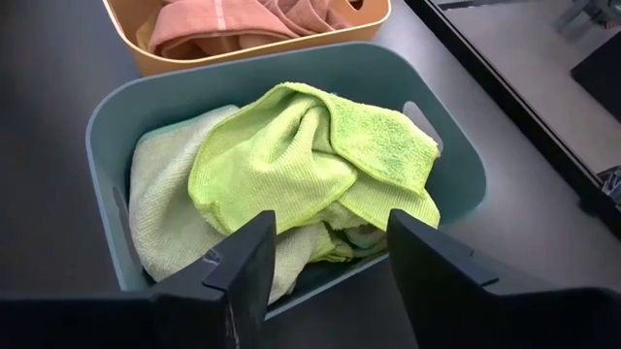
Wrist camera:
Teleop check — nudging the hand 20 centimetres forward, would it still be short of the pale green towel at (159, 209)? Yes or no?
no
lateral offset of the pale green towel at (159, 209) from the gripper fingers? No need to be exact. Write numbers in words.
left by eleven centimetres
